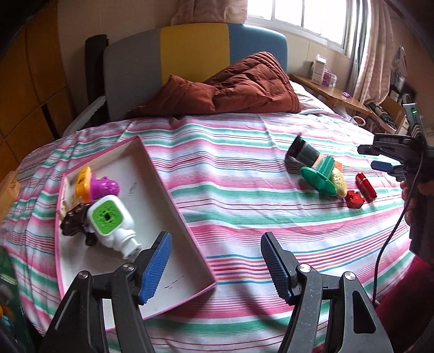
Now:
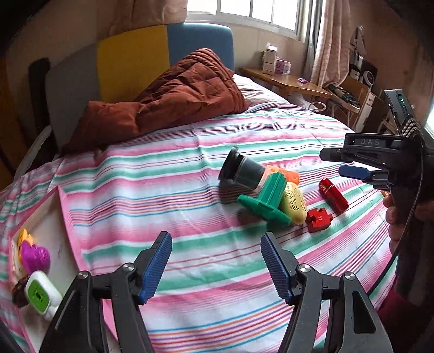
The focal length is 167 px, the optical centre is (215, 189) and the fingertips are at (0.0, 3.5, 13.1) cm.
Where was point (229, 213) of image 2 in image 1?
[293, 179]
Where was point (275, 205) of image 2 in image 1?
[327, 177]
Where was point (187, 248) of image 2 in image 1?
[263, 196]
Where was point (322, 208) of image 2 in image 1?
[357, 192]
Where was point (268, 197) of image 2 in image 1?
[323, 171]
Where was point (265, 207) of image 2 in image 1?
[320, 176]
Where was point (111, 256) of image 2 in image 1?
[197, 194]
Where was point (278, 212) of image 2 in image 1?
[329, 181]
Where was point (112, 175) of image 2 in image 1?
[195, 136]
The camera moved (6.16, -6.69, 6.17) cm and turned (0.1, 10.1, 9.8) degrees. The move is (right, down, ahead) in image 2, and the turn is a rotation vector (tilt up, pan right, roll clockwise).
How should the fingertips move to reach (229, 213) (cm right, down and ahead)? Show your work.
Same point in image 1: (293, 179)
Lens distortion: small
Corrected for the turn = (293, 179) rotated by (-0.1, -10.1, -9.8) degrees = (257, 170)
Disparity in y = 170 − 213 = -43 px
Pixels from centre = 170 − 189 = -19 px
Depth = (focal length × move down − pixels from centre × move ahead) ÷ disparity = (167 × (-6.69) − (-19) × 6.17) ÷ (-43) = (-1117.23 − (-117.23)) ÷ (-43) = -1000 ÷ (-43) = 23.3 cm
Right of the camera ≈ 1.9 cm
Down from the camera ≈ 3.2 cm
Offset = (right, down, depth) − fingertips = (1.9, 3.2, 23.3) − (0.0, 3.5, 13.1) = (1.9, -0.3, 10.2) cm
Is that point where the fingertips would close? no
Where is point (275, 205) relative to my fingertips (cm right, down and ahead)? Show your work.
Same point in image 1: (327, 177)
Lens distortion: too large to triangulate
Depth by eye ≈ 20.1 cm
Right of the camera ≈ 7.6 cm
Down from the camera ≈ 2.0 cm
Offset = (right, down, depth) − fingertips = (7.6, 2.0, 20.1) − (0.0, 3.5, 13.1) = (7.6, -1.5, 7.0) cm
Is that point where the fingertips would close? no
